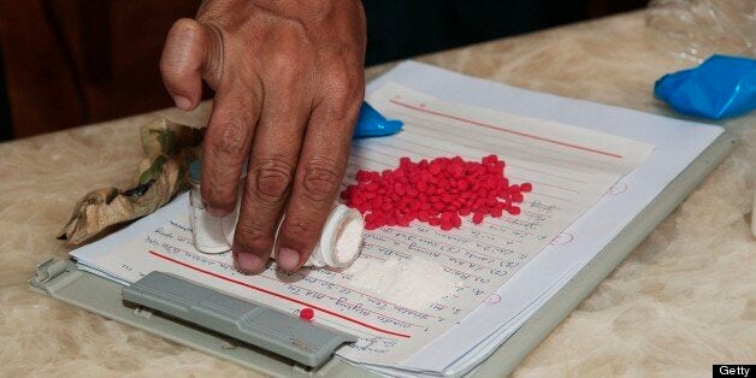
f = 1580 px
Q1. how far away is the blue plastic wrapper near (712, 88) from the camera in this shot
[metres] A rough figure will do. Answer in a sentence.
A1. The blue plastic wrapper near (712, 88) appears at a camera distance of 0.93 metres.

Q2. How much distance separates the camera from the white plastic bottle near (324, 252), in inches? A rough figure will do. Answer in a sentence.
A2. From the viewpoint of this photo, the white plastic bottle near (324, 252) is 31 inches away.

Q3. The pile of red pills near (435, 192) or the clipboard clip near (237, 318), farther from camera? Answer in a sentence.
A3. Between the pile of red pills near (435, 192) and the clipboard clip near (237, 318), the greater distance from the camera belongs to the pile of red pills.

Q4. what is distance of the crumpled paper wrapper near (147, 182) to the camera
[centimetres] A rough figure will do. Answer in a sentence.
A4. In this image, the depth of the crumpled paper wrapper near (147, 182) is roughly 86 centimetres.

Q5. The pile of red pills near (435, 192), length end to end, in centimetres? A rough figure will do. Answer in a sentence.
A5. Along its longest axis, the pile of red pills near (435, 192) measures 10 centimetres.

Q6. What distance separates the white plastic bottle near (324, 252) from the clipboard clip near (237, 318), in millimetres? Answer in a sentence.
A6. The white plastic bottle near (324, 252) and the clipboard clip near (237, 318) are 76 millimetres apart.

